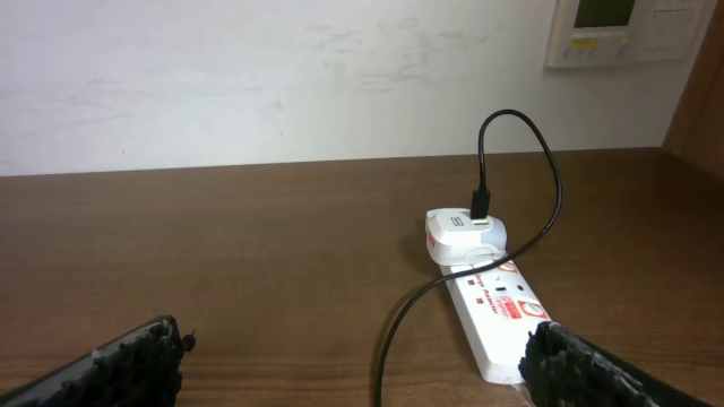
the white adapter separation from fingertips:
23 centimetres.
